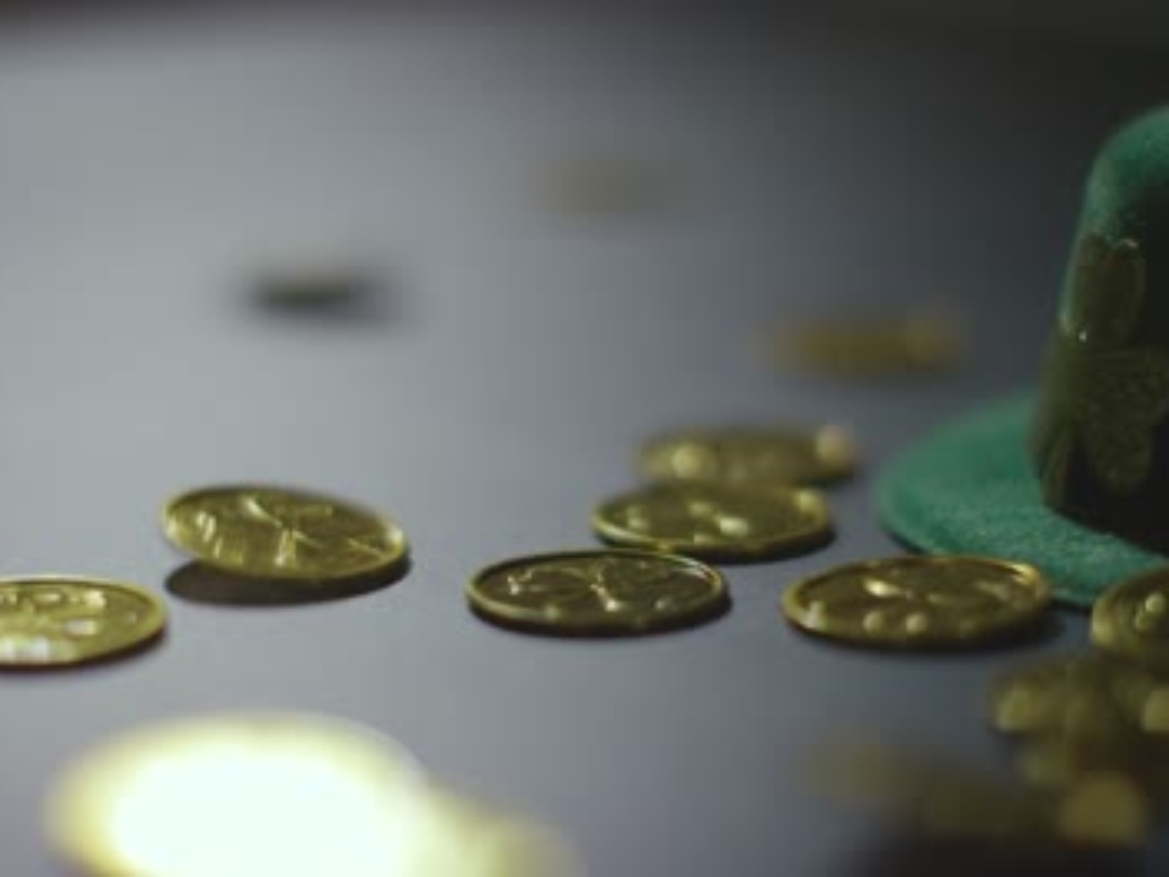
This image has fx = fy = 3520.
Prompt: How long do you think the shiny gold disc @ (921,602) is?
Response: Around 35 millimetres

